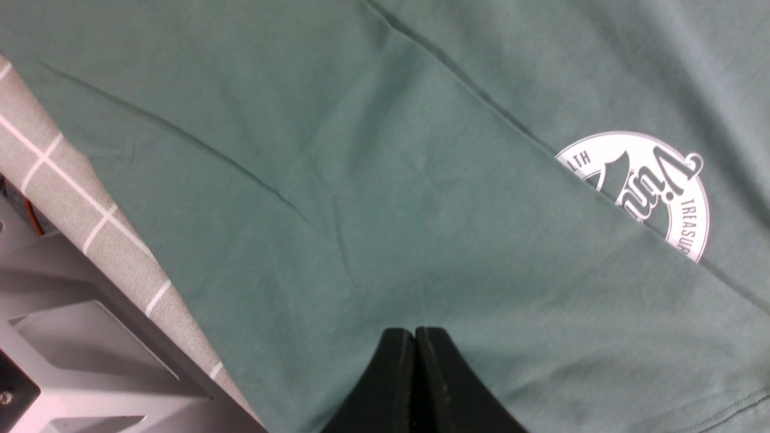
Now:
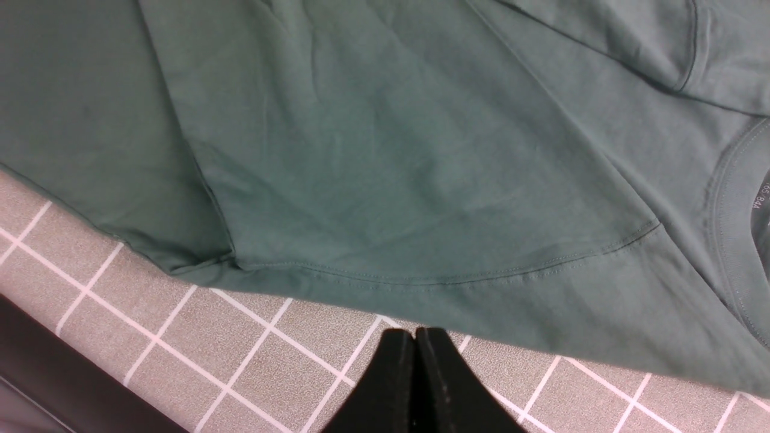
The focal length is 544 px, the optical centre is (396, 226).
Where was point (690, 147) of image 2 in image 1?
out of view
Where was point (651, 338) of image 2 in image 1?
out of view
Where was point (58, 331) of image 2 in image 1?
[148, 313]
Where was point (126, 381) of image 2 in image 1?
[213, 374]
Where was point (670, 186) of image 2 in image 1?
out of view
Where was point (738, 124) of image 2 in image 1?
out of view
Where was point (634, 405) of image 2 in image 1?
out of view
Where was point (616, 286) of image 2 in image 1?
out of view
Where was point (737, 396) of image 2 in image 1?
out of view
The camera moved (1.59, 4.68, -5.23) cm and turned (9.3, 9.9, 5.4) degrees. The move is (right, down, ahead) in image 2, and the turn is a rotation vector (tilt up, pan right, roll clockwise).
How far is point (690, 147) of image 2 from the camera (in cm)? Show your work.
In image 1: out of view, so can't triangulate
Depth: about 32.7 cm
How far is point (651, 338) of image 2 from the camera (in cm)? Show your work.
In image 1: out of view, so can't triangulate
Depth: about 29.5 cm
